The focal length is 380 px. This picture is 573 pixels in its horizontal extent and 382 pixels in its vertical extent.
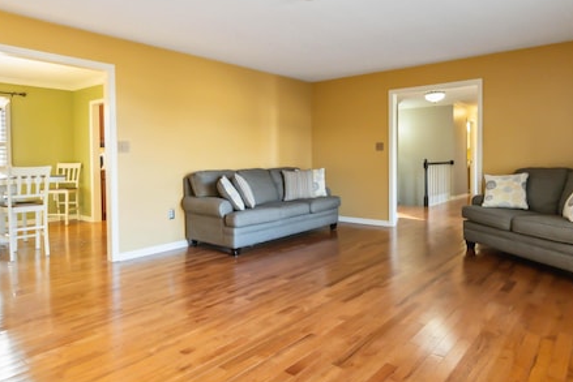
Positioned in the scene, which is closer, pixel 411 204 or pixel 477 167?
pixel 477 167

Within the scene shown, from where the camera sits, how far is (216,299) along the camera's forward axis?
3.05m

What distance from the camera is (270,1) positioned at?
3195 millimetres

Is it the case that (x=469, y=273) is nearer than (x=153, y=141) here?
Yes

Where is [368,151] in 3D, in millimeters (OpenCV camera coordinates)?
(1346, -647, 6175)

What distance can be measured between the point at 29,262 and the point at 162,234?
1.37 m

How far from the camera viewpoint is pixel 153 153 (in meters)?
4.56

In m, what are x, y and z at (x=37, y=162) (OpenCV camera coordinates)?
(-4.36, -0.52, 6.88)

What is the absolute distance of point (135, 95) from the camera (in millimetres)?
4348

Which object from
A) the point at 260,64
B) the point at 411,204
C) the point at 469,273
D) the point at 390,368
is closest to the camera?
the point at 390,368

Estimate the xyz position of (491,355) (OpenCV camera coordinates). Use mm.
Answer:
(1127, 899, 2103)

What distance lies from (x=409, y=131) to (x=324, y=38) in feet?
19.1

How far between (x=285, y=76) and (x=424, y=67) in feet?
7.17

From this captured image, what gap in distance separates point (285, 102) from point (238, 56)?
1.49 meters

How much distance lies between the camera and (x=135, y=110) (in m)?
4.36

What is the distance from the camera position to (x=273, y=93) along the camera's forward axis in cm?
608

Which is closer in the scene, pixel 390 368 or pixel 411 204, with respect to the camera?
pixel 390 368

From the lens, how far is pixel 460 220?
6.42 metres

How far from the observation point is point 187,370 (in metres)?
2.04

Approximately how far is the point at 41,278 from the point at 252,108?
3.42m

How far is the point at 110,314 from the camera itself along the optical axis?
9.15 feet

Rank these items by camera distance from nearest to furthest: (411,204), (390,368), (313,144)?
(390,368)
(313,144)
(411,204)

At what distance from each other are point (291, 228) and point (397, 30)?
2.66 m
